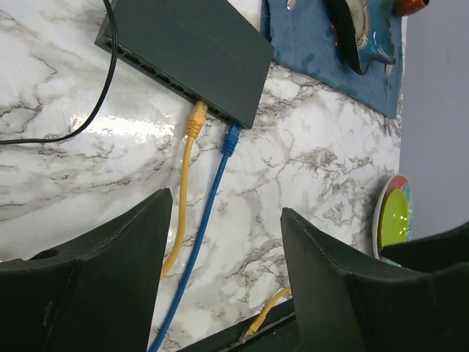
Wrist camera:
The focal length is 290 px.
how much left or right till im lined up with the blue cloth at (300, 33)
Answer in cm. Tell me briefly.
Around 9.1 centimeters right.
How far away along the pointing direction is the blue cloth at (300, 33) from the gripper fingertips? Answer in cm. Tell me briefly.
30.5 centimeters.
